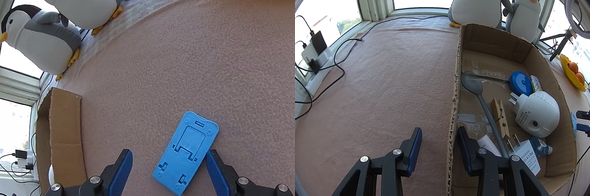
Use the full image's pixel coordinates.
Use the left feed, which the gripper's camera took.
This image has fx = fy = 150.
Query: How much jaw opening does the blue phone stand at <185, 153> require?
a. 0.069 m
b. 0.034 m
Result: b
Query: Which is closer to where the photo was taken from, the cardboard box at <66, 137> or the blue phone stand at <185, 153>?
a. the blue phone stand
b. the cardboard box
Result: a
